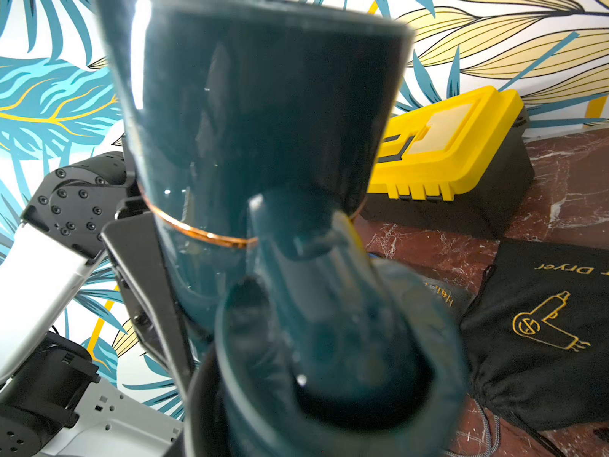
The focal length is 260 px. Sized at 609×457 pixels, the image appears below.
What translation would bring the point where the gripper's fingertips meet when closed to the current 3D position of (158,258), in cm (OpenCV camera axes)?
(-5.4, -3.8, 0.3)

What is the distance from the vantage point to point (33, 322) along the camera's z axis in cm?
21.1

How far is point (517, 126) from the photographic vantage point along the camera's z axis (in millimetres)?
391

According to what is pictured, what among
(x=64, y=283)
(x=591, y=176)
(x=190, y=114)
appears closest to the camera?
(x=190, y=114)

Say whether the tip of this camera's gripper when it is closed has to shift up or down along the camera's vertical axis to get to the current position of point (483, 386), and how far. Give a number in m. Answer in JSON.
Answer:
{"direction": "down", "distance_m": 0.102}

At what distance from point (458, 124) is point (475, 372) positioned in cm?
31.0

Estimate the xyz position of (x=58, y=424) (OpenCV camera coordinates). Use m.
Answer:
(-0.251, 0.186, 0.250)

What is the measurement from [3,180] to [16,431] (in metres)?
0.483

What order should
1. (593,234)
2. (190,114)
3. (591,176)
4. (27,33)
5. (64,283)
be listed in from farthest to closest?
1. (27,33)
2. (591,176)
3. (593,234)
4. (64,283)
5. (190,114)

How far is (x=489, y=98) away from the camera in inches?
15.01

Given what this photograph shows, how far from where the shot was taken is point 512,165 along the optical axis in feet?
1.353

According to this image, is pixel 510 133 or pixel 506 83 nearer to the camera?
pixel 510 133

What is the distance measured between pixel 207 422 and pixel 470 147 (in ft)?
1.405

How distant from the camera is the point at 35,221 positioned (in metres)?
0.177

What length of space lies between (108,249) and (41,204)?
0.428 feet

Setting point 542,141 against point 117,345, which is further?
point 117,345

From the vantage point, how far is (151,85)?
0.050 meters

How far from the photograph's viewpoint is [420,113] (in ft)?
1.612

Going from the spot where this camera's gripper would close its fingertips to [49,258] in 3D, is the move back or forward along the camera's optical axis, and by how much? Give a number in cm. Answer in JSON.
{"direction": "forward", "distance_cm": 9.4}

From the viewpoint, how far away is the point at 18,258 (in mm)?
187

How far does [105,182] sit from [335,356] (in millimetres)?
212

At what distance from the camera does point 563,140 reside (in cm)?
46.9

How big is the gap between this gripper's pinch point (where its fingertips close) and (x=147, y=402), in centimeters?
74.6

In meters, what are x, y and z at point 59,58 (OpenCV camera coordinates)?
(-0.503, -0.326, 0.493)

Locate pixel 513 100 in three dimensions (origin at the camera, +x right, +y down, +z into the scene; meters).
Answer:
(0.300, -0.172, 0.384)

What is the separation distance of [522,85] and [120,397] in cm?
78.3
